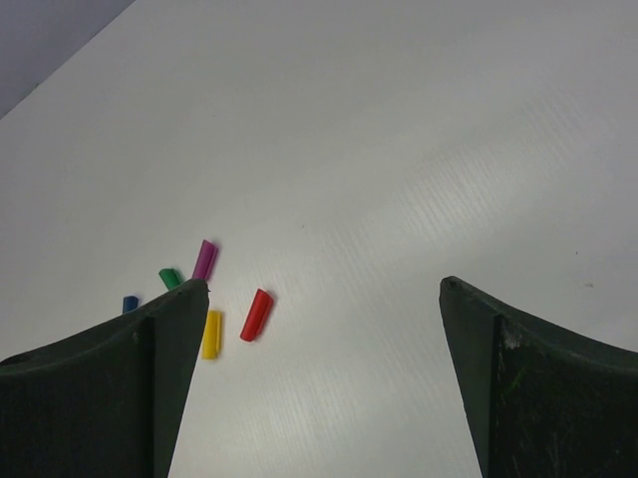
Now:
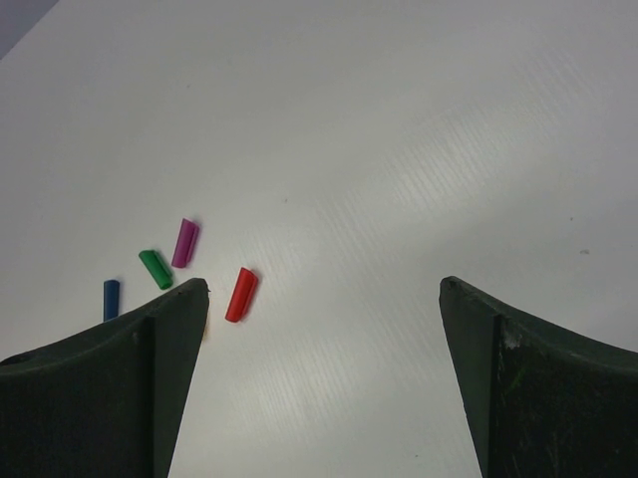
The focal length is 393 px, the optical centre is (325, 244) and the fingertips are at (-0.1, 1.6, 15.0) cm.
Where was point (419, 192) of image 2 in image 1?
[430, 222]
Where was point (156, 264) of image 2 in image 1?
[175, 282]
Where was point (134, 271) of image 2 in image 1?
[152, 288]
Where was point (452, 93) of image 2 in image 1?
[462, 131]
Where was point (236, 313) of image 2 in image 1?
[251, 332]
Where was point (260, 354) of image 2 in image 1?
[272, 373]
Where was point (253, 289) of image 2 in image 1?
[269, 310]
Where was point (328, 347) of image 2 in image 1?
[339, 368]
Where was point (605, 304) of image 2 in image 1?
[609, 336]
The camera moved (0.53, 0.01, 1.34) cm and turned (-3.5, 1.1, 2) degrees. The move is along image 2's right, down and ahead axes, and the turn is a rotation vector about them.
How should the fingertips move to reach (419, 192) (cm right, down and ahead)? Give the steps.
Match in image 1: (430, 222)
Lens distortion: small
With the camera's turn undone = (430, 222) rotated by (3.5, -1.1, -2) degrees = (421, 194)
Shift in x = 421 − 419 = 2 px, too small to triangulate
Depth ≈ 26.3 cm
Right of the camera = (x − centre x) × depth / focal length = (419 − 325) × 26.3 / 393 = 6.3 cm
Down from the camera = (y − centre y) × depth / focal length = (192 − 244) × 26.3 / 393 = -3.5 cm
From the fingertips = (right, down, depth) − fingertips = (6.3, -3.5, 26.3) − (-0.1, 1.6, 15.0) = (6.4, -5.1, 11.3) cm
Between the fingers? no
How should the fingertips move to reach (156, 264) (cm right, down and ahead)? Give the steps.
Match in image 1: (175, 282)
Lens distortion: small, but the shift is too small to rely on once the turn is undone
Depth ≈ 33.7 cm
Right of the camera ≈ -14.7 cm
Down from the camera ≈ 1.7 cm
From the fingertips = (right, down, depth) − fingertips = (-14.7, 1.7, 33.7) − (-0.1, 1.6, 15.0) = (-14.6, 0.1, 18.7) cm
Between the fingers? no
